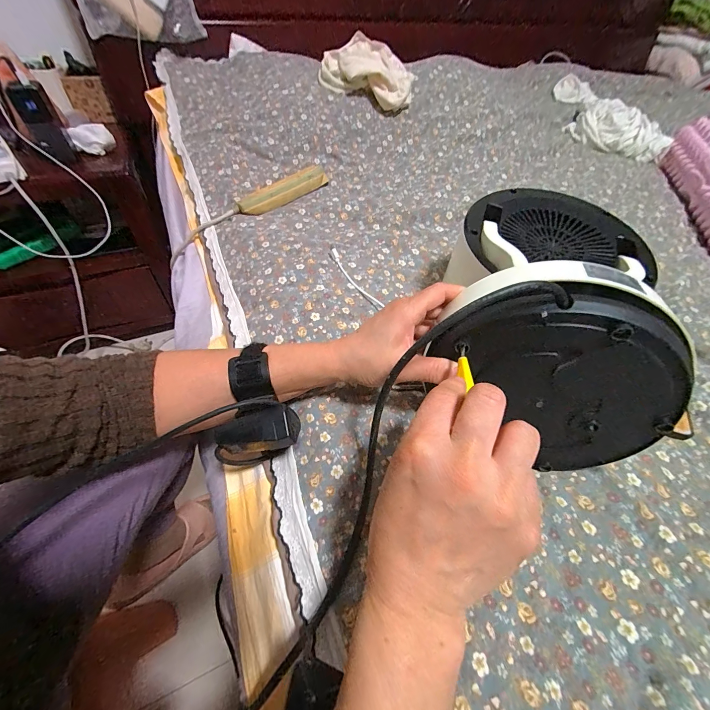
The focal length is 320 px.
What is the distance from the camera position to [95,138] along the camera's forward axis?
0.750 m

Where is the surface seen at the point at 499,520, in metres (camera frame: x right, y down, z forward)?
(0.067, 0.077, 0.152)

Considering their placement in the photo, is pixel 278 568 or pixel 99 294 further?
pixel 99 294

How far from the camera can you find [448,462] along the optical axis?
0.158 metres

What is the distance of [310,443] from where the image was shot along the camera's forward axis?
1.060ft

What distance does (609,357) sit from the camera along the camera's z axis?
0.733 ft

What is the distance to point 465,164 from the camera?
701 mm

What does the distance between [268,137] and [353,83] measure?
0.696ft

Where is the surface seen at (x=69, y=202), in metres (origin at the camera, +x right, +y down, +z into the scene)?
(-0.671, -0.359, 0.763)

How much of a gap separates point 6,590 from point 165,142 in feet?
2.767

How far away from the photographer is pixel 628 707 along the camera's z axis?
0.204 metres

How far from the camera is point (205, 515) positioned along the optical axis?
715 millimetres

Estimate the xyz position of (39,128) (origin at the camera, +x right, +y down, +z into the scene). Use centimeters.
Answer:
(-67.7, -48.6, 69.8)

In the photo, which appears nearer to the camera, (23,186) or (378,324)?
(378,324)

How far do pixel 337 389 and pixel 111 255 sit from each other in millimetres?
860

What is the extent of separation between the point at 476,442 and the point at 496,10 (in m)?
1.532

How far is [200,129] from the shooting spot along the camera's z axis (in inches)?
27.62

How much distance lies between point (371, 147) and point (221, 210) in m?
0.353

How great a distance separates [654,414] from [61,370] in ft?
1.469

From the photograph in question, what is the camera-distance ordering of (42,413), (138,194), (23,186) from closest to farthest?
(42,413)
(23,186)
(138,194)

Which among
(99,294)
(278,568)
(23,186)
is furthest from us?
(99,294)

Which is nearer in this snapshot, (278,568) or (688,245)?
(278,568)

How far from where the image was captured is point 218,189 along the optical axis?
0.611 m
